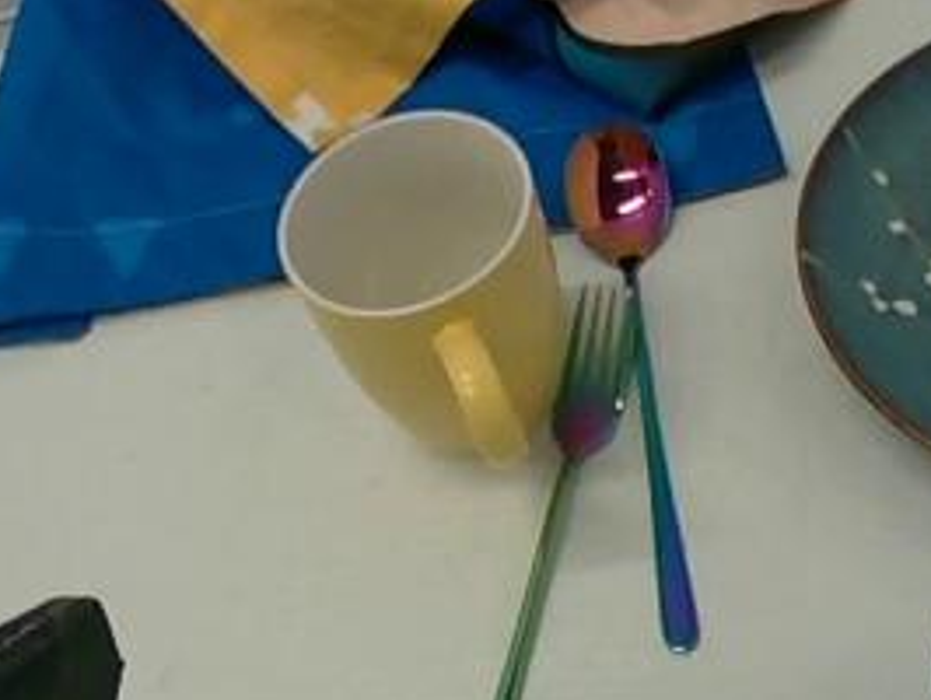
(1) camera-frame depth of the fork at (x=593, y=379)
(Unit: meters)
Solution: ~0.483 m
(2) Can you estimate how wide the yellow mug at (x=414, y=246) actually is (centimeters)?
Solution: ~7.2 cm
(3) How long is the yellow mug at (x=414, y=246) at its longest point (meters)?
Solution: ~0.113 m
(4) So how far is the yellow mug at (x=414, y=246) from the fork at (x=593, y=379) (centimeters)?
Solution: ~7.8 cm
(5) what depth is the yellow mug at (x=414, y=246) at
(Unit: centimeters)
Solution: ~46.0 cm
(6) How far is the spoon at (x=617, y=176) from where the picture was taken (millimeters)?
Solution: ~507 mm
